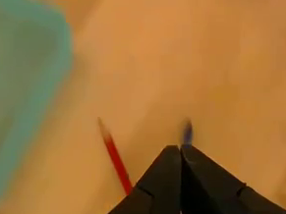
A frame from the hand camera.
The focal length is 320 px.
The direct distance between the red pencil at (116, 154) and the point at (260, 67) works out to 16.1 cm.
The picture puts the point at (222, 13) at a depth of 31.1 cm.
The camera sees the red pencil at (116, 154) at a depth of 29.2 cm.
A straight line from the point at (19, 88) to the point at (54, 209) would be 11.5 cm long.
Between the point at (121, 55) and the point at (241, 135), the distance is 13.6 cm.
